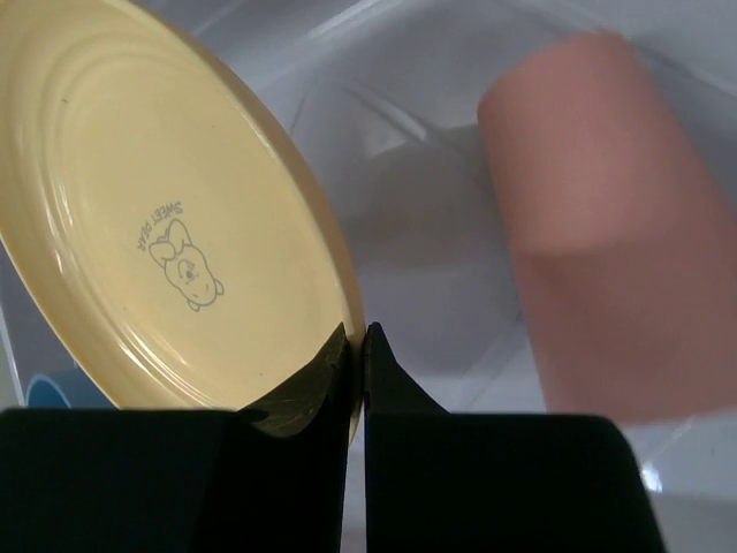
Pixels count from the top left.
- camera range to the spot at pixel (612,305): 152 mm
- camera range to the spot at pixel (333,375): 97 mm
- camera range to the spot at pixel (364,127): 272 mm
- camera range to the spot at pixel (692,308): 142 mm
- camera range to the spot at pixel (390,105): 260 mm
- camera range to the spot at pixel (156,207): 179 mm
